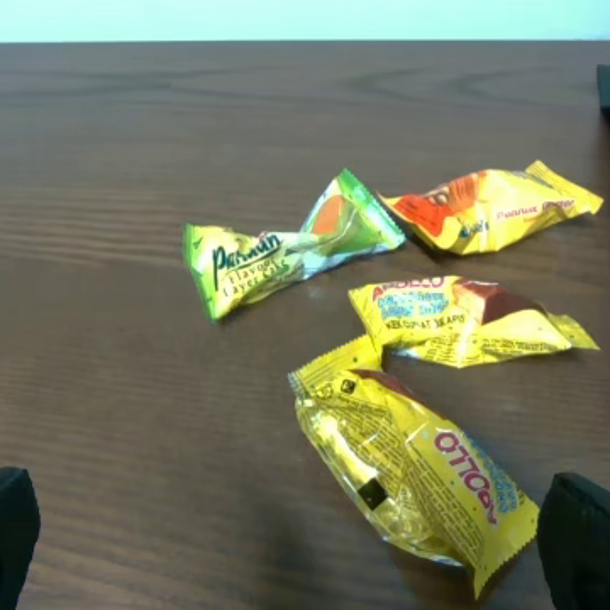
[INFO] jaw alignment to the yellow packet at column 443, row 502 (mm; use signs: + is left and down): -59, 80
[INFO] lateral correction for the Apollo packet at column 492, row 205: right
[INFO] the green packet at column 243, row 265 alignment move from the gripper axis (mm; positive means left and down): 21, 37
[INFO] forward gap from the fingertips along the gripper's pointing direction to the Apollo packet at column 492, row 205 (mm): 234
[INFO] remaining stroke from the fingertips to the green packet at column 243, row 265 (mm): 202
